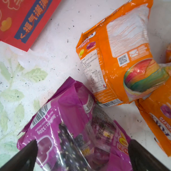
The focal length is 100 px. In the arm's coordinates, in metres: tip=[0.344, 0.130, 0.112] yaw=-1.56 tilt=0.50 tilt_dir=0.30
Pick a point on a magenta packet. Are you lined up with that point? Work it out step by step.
Magenta packet: at (74, 133)
Going straight down, the gripper lands at: (84, 134)
Error right in the image ~ -0.012 m
Error up in the image ~ 0.003 m
Image right, in the arm's axes = (cos(yaw), sin(yaw)) = (cos(-1.56), sin(-1.56)) = (0.011, -1.000)
Image up, in the arm's axes = (-sin(yaw), cos(yaw)) = (1.000, 0.011)
Move = error right * image right + error up * image up = -0.012 * (0.011, -1.000) + 0.003 * (1.000, 0.011) = (0.003, 0.012) m
Goal = tip + move = (0.344, 0.130) + (0.003, 0.012) = (0.347, 0.142) m
Length of the move = sqrt(0.003**2 + 0.012**2) = 0.012 m
Lined up (within 0.02 m)? 0.012 < 0.02, so yes
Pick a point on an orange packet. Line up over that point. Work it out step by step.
Orange packet: at (115, 62)
Going straight down, the gripper lands at: (84, 134)
Error right in the image ~ 0.038 m
Error up in the image ~ 0.085 m
Image right, in the arm's axes = (cos(yaw), sin(yaw)) = (cos(-1.56), sin(-1.56)) = (0.011, -1.000)
Image up, in the arm's axes = (-sin(yaw), cos(yaw)) = (1.000, 0.011)
Move = error right * image right + error up * image up = 0.038 * (0.011, -1.000) + 0.085 * (1.000, 0.011) = (0.085, -0.037) m
Goal = tip + move = (0.344, 0.130) + (0.085, -0.037) = (0.429, 0.093) m
Length of the move = sqrt(0.085**2 + (-0.037)**2) = 0.093 m
Lined up to begin with (within 0.02 m)? 0.093 >= 0.02, so no
